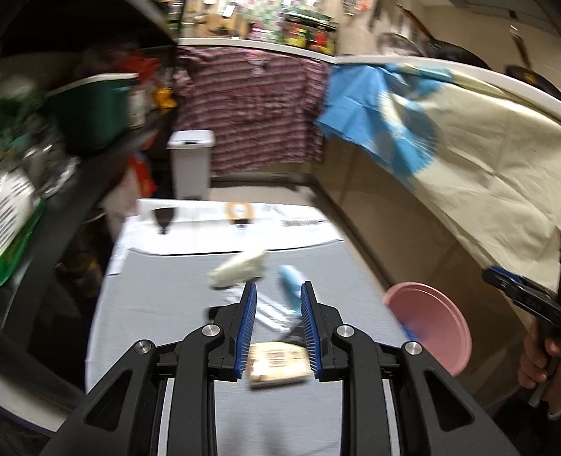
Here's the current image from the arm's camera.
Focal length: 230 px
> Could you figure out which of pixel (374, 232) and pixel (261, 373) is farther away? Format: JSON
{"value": "pixel (374, 232)"}
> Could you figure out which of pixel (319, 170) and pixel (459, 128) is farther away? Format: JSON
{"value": "pixel (319, 170)"}
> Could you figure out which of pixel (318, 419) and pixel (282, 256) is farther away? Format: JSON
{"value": "pixel (282, 256)"}
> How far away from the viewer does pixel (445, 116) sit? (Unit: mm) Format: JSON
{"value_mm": 419}
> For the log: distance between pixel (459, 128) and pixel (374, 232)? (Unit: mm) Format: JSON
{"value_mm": 529}
